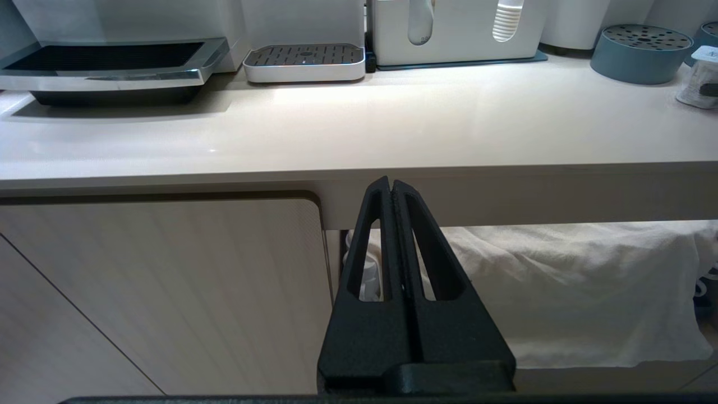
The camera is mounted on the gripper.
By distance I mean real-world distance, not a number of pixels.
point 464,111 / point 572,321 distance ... 0.539 meters
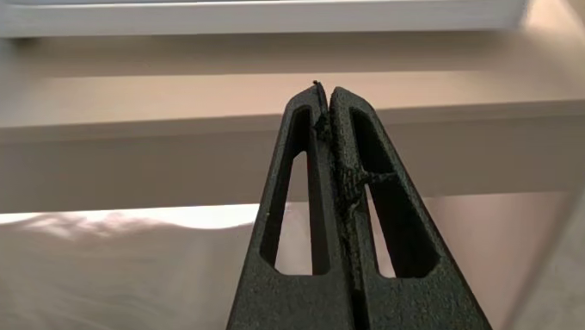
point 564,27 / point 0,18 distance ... 0.401 meters
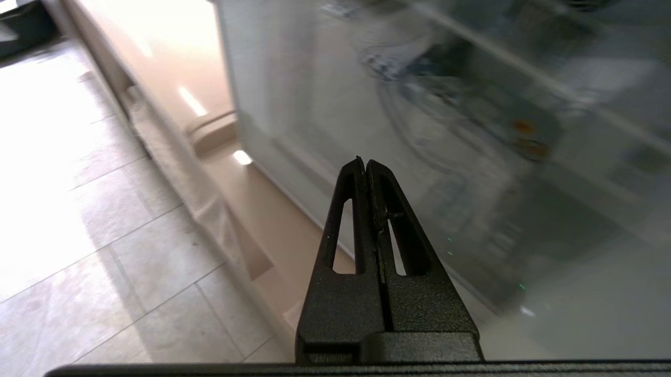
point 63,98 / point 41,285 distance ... 0.882 meters
